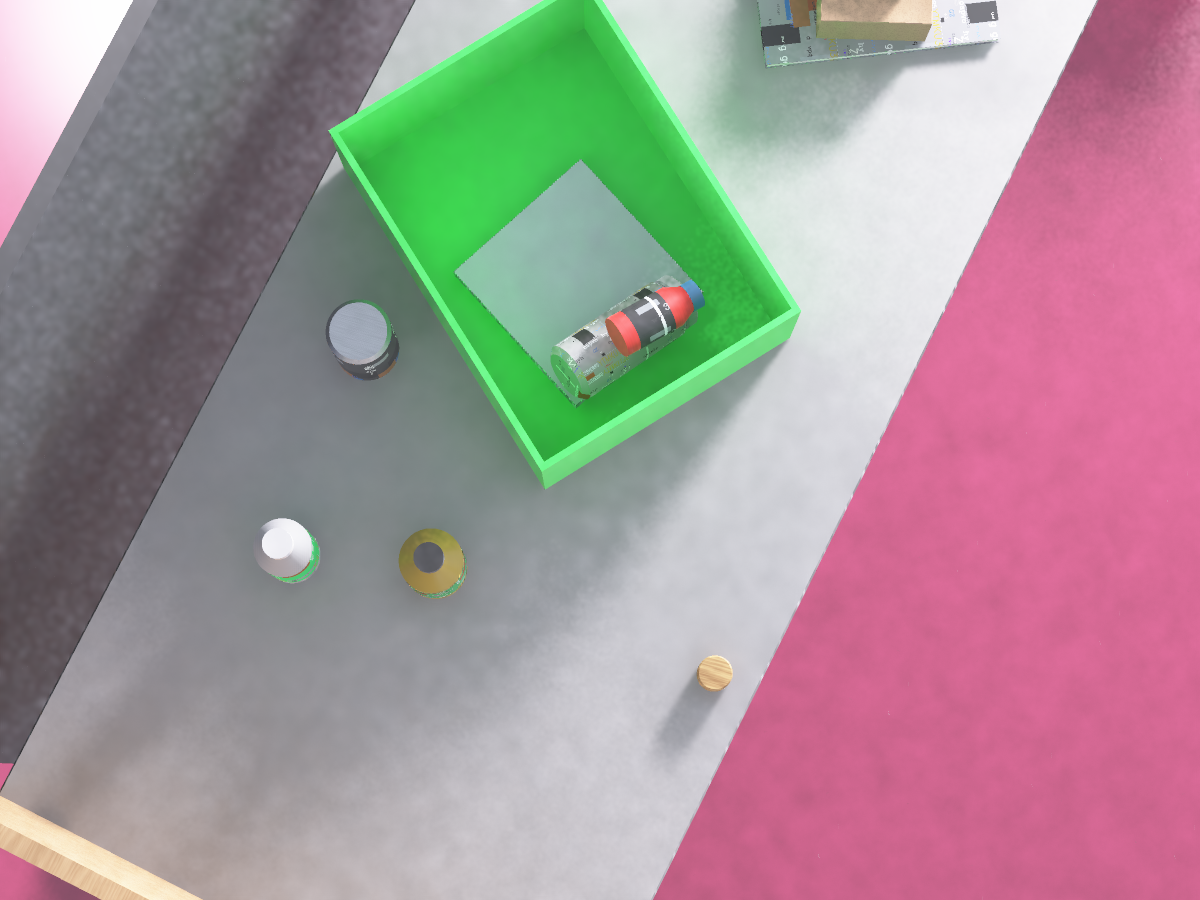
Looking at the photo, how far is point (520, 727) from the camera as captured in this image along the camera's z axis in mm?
2949

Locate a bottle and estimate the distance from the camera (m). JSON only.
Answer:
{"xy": [286, 550], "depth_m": 2.824}

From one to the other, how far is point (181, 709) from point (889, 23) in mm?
1011

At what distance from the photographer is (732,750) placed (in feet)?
12.650

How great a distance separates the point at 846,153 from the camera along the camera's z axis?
9.909 feet

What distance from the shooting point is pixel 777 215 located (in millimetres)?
3012

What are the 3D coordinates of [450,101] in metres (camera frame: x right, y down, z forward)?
(-0.155, -0.362, 2.992)

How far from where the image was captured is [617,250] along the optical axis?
9.790ft

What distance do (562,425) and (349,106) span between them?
0.834 meters

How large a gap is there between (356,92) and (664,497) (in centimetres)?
92.2

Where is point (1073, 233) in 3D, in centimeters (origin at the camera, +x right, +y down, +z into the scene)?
(64.8, -29.6, 393.9)

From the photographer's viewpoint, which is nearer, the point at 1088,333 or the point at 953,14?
the point at 953,14

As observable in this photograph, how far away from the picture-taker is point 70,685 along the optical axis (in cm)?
295.4

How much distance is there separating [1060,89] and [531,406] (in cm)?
128.7

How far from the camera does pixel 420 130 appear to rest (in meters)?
3.020

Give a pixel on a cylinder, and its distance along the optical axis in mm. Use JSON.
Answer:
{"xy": [714, 673], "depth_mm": 2922}

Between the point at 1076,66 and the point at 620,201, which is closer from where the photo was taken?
the point at 620,201

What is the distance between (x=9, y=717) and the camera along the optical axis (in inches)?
135.88
